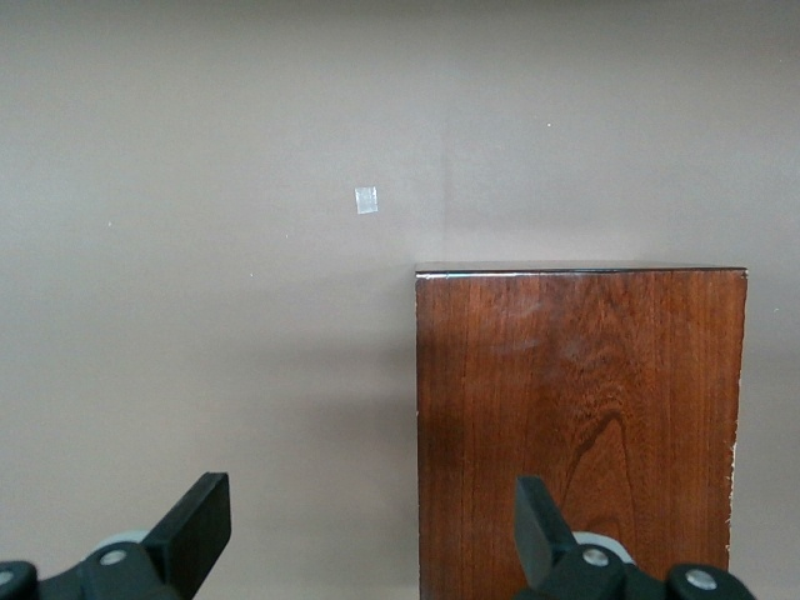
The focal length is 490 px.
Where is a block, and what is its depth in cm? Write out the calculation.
Position in the image: (588, 378)
Edge pixels: (418, 431), (735, 431)
Span in pixels = 735 - 418 = 317 px
True span ≈ 25.4 cm
Distance = focal length × true span / span in pixels = 490 × 25.4 / 317 = 39.3 cm
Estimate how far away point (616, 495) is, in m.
0.392
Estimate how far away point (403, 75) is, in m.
0.559
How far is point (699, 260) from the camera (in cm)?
57.4
